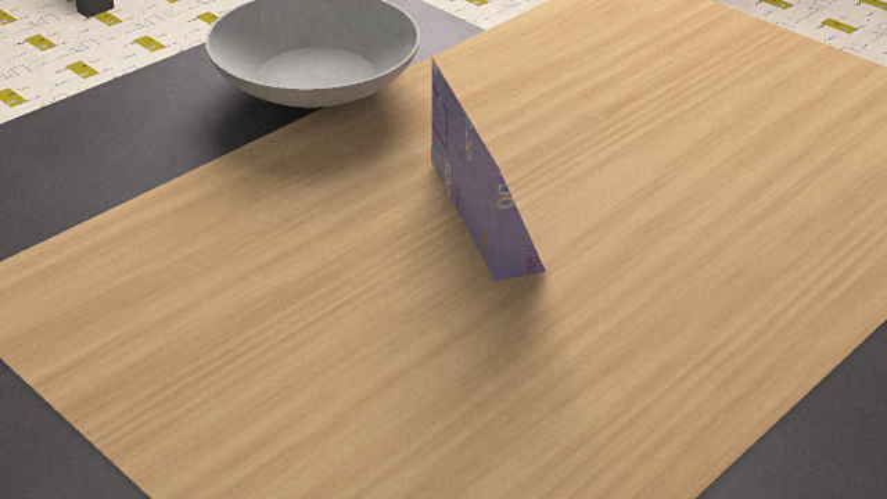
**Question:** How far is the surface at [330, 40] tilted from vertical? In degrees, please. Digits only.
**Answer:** 61

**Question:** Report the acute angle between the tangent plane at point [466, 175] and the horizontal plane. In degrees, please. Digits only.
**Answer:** 90

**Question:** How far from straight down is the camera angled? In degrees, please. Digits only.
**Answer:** 53

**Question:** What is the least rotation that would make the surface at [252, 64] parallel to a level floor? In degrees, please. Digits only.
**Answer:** 29

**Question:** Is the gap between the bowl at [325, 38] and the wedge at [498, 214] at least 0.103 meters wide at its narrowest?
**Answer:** no

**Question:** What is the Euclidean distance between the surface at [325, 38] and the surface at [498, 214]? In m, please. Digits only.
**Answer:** 0.268

